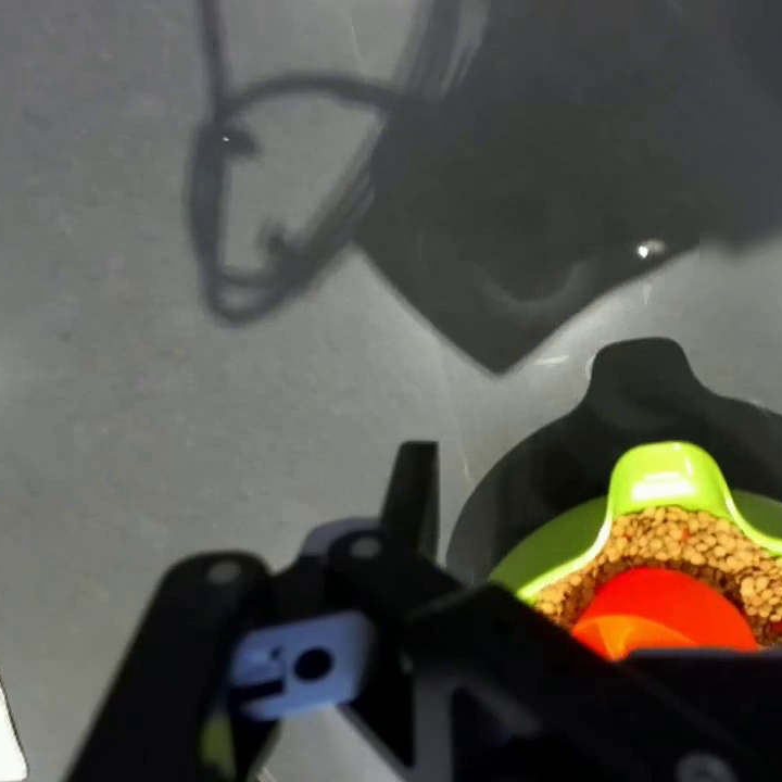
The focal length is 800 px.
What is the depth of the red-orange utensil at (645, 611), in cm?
31.6
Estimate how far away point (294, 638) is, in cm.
10.8
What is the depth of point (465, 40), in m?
0.283
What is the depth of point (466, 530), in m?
0.350
